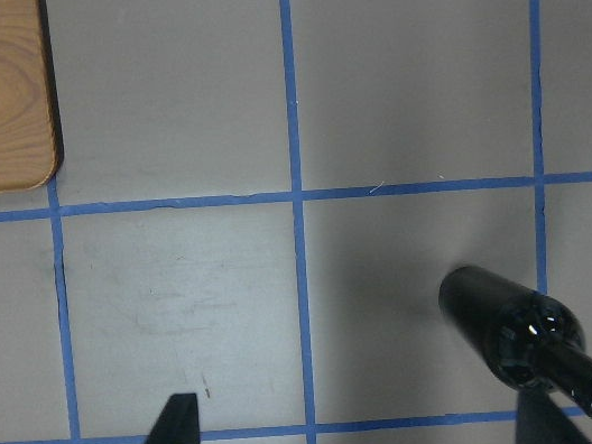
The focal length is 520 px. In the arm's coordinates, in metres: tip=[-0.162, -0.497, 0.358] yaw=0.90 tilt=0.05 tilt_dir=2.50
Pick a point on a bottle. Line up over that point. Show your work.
Bottle: at (528, 338)
Where the gripper would land: (327, 254)
Error right in the picture: about 0.131 m
Error up in the picture: about -0.035 m
Picture right, in the arm's axes = (cos(yaw), sin(yaw)) = (cos(0.90), sin(0.90)) = (0.622, 0.783)
Picture up, in the arm's axes = (-sin(yaw), cos(yaw)) = (-0.783, 0.622)
Move = error right * picture right + error up * picture up = 0.131 * (0.622, 0.783) + (-0.035) * (-0.783, 0.622) = (0.109, 0.081) m
New position = tip + move = (-0.162, -0.497) + (0.109, 0.081) = (-0.053, -0.416) m
Length of the move = sqrt(0.109^2 + 0.081^2) = 0.136 m
Already lined up (within 0.02 m)? 0.136 >= 0.02, so no
